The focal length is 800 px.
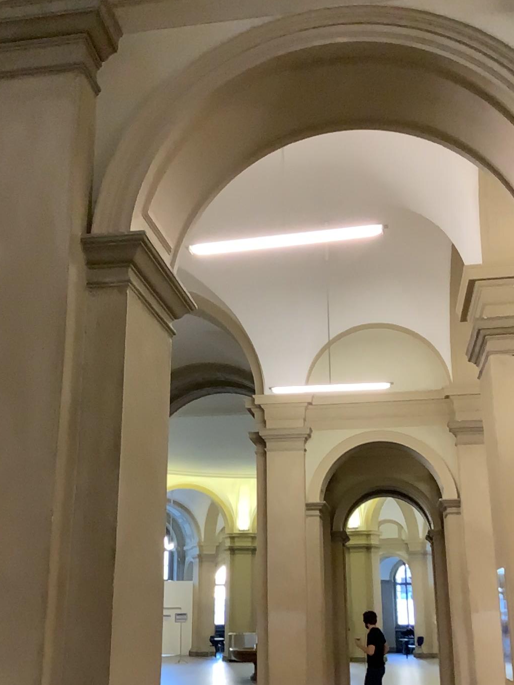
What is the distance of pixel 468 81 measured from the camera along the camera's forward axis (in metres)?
3.38

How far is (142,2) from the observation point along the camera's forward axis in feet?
12.2

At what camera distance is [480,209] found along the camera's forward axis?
4.08 meters

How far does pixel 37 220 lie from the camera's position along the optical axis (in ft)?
10.6

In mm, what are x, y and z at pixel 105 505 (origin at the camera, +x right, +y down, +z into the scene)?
(-574, 615, 2986)

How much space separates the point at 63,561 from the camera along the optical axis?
2.81 m

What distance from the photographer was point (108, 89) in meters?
3.62

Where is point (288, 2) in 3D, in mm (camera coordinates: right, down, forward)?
(140, -1491, 3599)

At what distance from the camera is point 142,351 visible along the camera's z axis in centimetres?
334

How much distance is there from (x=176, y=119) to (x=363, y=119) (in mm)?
985

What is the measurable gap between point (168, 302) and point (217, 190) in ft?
2.43

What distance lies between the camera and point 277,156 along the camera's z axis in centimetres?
421

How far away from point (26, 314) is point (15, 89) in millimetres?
1033

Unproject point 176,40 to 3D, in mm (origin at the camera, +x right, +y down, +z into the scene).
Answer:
(-360, -1346, 3648)

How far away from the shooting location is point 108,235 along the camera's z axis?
10.9ft
